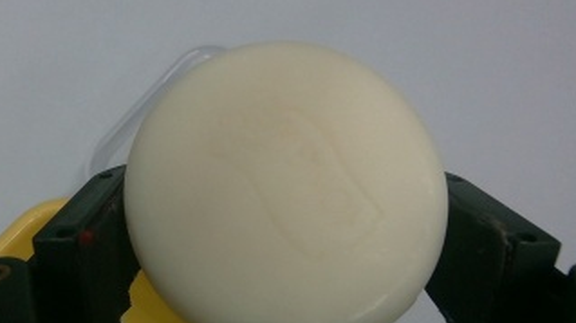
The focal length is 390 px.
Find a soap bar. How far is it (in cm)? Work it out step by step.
Location: (288, 199)
Opposite edges: (167, 299), (406, 101)
Span in the image = √((406 − 167)² + (299 − 101)²) = 310 px
True span ≈ 5.9 cm
Depth = focal length × true span ÷ span in the image = 390 × 5.9 ÷ 310 = 7.4 cm
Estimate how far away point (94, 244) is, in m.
0.070
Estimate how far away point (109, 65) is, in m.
0.206
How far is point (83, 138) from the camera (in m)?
0.193
